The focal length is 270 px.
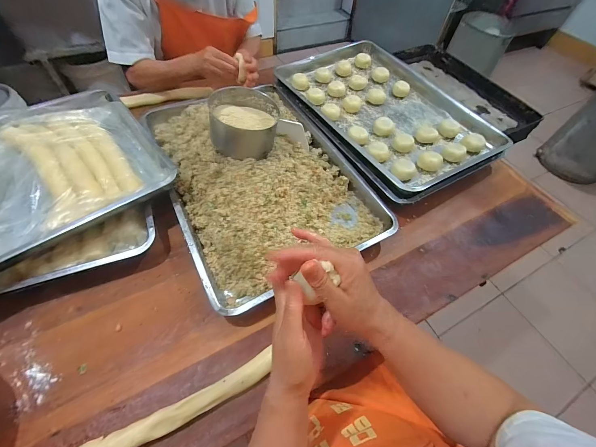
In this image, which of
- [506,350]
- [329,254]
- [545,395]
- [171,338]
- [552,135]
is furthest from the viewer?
[552,135]

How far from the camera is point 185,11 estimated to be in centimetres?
75.8

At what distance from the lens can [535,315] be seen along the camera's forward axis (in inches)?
44.30

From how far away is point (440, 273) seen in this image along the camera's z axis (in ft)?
1.815

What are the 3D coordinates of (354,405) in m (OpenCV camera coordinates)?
(0.085, 0.276, 0.408)

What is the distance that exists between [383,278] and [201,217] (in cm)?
38.9

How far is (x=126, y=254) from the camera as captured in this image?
0.481 meters

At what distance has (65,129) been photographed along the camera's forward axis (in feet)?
1.971

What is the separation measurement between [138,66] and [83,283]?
58.3 centimetres

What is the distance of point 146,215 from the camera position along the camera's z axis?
21.12 inches

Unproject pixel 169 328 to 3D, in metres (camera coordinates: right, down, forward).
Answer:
(-0.230, 0.188, 0.484)

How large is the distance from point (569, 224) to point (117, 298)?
0.993 m

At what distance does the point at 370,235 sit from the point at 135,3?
2.634 feet

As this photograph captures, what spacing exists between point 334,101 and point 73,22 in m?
1.367

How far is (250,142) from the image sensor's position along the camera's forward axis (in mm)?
530

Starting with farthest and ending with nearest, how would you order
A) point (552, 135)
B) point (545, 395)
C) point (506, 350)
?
point (552, 135), point (506, 350), point (545, 395)

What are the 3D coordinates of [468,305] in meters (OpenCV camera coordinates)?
(0.875, 0.423, 1.387)

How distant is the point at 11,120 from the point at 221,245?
22.06 inches

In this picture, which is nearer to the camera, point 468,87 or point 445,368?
point 445,368

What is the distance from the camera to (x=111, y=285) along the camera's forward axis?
50.1 centimetres

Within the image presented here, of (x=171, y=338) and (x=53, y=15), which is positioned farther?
(x=53, y=15)

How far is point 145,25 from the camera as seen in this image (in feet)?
2.342

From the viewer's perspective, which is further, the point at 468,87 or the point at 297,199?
the point at 468,87
